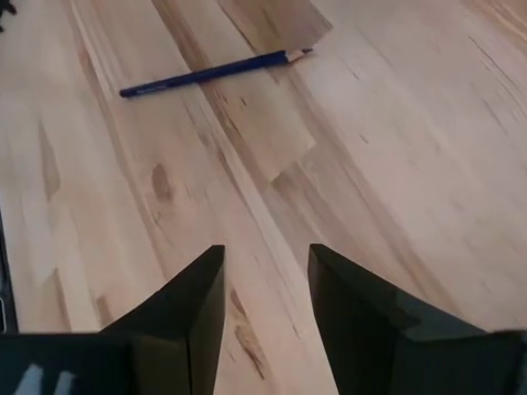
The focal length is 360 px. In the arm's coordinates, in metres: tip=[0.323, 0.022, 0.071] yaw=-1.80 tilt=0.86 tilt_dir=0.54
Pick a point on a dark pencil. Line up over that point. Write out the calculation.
Dark pencil: at (278, 58)
Where the gripper would land: (364, 264)
Gap right in the picture ~ -0.039 m
Gap up in the picture ~ 0.122 m
Picture right, in the arm's axes = (cos(yaw), sin(yaw)) = (cos(-1.80), sin(-1.80)) = (-0.227, -0.974)
Picture up, in the arm's axes = (-sin(yaw), cos(yaw)) = (0.974, -0.227)
Move = gap right * picture right + gap up * picture up = -0.039 * (-0.227, -0.974) + 0.122 * (0.974, -0.227) = (0.128, 0.010) m
Target = tip + move = (0.323, 0.022) + (0.128, 0.010) = (0.451, 0.032) m
Distance to move = sqrt(0.128**2 + 0.010**2) = 0.128 m
Already lined up (within 0.02 m)? 0.128 >= 0.02, so no
